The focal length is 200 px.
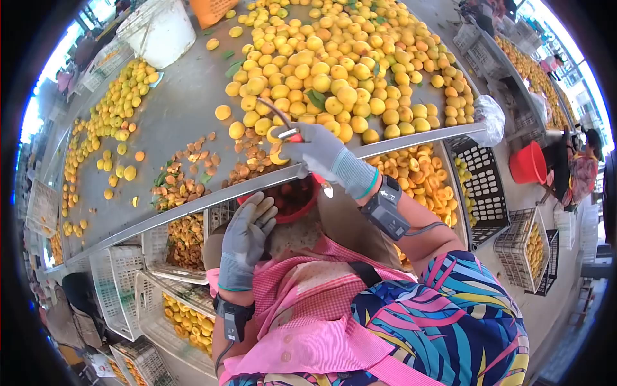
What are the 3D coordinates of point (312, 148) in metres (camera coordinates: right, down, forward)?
(-0.006, -0.068, 0.261)

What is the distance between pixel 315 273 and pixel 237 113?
0.464 metres

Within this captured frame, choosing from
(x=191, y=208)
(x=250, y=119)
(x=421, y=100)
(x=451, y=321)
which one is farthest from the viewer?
(x=421, y=100)

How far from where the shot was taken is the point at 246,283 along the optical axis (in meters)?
0.300

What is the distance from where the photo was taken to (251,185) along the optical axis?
40.9 centimetres

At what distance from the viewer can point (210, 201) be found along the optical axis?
40.4 cm

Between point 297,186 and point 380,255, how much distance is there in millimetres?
471

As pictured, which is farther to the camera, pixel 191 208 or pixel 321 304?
pixel 191 208

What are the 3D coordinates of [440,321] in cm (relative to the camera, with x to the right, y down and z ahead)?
(14.2, 14.0, 16.2)

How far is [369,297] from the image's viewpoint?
0.862 ft

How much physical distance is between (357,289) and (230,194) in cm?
32.2

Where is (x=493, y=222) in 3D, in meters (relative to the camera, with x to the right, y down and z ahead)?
(0.887, 0.114, 0.693)

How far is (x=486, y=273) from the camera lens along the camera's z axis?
0.175m

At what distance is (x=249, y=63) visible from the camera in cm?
46.2

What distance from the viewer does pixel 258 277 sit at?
0.377m

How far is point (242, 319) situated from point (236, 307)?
0.092 feet

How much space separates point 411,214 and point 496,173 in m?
0.795

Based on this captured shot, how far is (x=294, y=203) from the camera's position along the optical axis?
0.779 metres

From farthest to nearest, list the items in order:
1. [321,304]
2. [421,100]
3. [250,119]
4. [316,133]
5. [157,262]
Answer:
[157,262] > [421,100] > [250,119] > [321,304] > [316,133]

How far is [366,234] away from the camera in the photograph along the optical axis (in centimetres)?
39.3

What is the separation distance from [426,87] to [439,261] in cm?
57.6

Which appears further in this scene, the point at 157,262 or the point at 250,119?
the point at 157,262

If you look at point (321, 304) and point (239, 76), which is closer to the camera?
point (321, 304)
